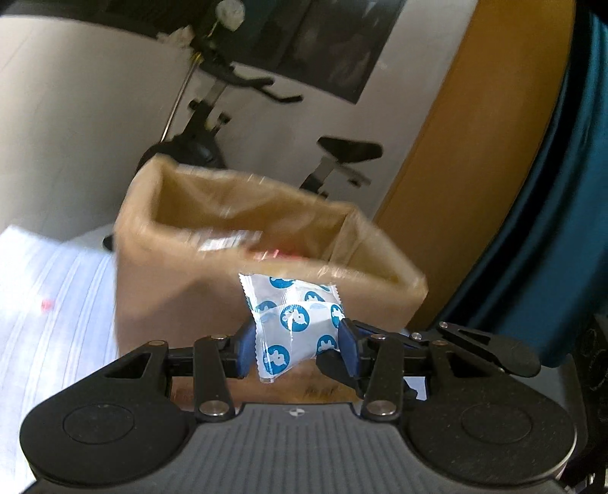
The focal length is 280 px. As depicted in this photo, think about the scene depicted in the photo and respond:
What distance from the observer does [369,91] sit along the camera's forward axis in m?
1.069

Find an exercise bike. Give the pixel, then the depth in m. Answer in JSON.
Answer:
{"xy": [205, 125], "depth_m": 1.046}

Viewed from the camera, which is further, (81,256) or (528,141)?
(528,141)

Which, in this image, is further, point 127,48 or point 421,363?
point 127,48

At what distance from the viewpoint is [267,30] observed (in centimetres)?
118.0

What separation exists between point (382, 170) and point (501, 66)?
74.6 centimetres

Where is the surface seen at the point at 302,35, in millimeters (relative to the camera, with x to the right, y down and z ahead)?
(20, -1151, 1129)

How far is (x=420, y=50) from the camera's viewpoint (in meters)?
0.926

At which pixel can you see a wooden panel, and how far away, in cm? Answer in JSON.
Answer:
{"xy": [475, 152], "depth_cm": 55.2}

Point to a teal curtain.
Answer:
(551, 228)

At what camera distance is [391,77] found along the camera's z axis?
3.340 feet

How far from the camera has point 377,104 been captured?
1081 millimetres

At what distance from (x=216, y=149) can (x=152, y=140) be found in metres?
0.484

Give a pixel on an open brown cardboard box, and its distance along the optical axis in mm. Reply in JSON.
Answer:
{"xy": [171, 289], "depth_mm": 185}

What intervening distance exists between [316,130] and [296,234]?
3.127 ft

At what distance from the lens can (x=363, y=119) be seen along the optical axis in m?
1.120

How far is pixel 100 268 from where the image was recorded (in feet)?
1.334

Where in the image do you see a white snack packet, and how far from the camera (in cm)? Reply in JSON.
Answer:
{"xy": [295, 327], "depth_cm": 13.9}

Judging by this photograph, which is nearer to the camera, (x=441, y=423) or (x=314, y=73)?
(x=441, y=423)

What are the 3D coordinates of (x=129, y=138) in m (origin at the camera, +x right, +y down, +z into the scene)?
(-0.815, -0.577, 1.094)

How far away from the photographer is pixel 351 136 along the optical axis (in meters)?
1.159

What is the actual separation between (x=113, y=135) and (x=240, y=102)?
63.5cm
